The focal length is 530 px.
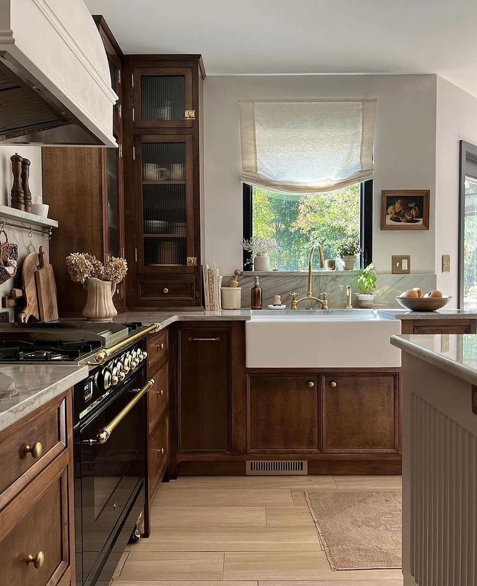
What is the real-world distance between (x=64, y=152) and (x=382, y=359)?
2123 millimetres

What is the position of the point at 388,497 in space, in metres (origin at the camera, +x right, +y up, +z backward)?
(0.80, -1.09, -2.85)

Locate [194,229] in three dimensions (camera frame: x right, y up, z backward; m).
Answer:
(-0.28, 0.41, -3.46)

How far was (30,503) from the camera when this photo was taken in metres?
1.12

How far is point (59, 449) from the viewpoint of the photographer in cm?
130

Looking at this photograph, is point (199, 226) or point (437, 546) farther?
point (199, 226)

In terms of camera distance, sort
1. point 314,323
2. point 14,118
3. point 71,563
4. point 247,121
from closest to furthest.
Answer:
point 71,563 → point 14,118 → point 314,323 → point 247,121

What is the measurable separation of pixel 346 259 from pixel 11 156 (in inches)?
90.0

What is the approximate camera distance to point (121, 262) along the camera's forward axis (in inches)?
109

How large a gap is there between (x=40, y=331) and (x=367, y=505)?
1.87 metres

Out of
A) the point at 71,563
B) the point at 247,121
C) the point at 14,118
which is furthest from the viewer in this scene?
the point at 247,121

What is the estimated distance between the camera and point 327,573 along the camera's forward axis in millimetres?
2137

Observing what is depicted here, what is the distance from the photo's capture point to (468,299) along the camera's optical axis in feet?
14.2

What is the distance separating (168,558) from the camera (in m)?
2.26

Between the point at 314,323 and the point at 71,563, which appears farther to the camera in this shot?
the point at 314,323

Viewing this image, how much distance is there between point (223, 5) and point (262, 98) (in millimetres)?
1064

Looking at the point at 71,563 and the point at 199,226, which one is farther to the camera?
the point at 199,226

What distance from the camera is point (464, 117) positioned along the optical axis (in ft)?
13.2

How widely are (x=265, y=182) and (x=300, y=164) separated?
28 cm

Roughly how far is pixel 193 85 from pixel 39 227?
1.41 meters

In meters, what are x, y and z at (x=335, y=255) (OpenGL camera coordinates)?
(0.72, 0.27, -3.91)

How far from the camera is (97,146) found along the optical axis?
235cm

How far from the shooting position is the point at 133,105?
3.41 m
